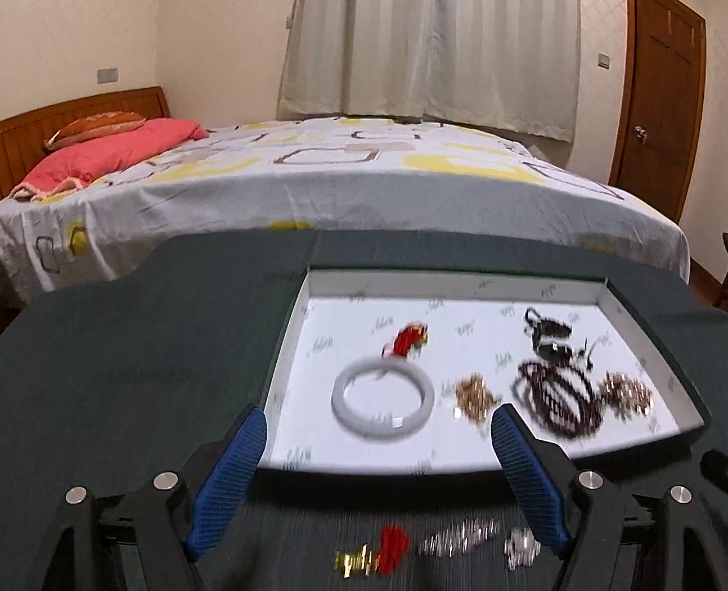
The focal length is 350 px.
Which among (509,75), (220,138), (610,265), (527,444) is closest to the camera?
(527,444)

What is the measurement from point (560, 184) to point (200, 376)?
652mm

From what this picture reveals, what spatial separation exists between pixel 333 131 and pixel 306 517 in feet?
4.248

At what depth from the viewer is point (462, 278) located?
32.9 centimetres

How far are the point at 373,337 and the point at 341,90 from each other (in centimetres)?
179.5

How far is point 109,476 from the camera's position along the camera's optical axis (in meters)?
0.162

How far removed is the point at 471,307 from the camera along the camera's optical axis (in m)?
0.327

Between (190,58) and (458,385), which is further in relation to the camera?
(190,58)

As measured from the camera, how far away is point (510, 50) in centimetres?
139.9

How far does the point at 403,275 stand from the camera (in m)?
0.329

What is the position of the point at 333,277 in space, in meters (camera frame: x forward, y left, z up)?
(0.332, 0.029, 0.017)

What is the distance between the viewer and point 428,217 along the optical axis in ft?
1.814

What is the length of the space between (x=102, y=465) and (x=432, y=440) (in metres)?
0.231

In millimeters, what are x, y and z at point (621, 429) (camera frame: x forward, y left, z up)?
(193, -194, -98)

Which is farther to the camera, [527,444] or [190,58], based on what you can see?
[190,58]

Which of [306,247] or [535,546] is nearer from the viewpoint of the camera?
[535,546]

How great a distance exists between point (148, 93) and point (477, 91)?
1.911 meters

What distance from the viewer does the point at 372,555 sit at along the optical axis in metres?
0.139

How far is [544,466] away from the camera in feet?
0.241

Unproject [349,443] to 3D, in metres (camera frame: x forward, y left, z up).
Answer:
(0.201, 0.010, -0.091)

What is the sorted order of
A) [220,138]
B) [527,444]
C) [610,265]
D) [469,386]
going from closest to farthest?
[527,444]
[469,386]
[610,265]
[220,138]

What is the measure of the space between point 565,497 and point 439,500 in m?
0.124

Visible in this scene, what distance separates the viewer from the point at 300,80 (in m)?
1.614
